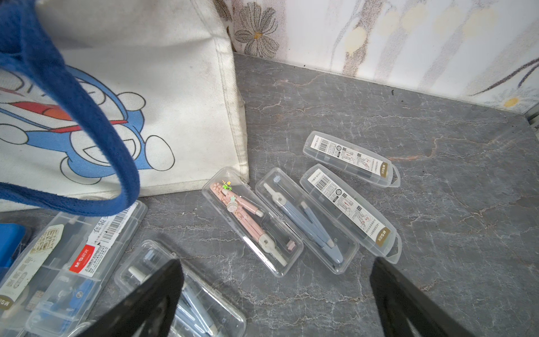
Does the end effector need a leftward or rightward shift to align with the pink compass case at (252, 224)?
Looks like left.

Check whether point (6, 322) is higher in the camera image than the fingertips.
No.

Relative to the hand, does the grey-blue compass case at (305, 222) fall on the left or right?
Easy: right.

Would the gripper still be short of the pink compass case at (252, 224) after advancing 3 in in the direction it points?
Yes.

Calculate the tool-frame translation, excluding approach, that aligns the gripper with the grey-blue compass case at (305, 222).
Shift 2 in to the right and 3 in down.

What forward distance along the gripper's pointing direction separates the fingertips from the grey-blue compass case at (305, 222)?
Roughly 5 in ahead of the tips.

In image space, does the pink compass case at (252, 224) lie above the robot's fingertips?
Yes.

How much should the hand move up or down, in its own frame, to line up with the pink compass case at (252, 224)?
The up/down offset of the pink compass case at (252, 224) from the tool axis, in the gripper's own frame, is 3 in down.

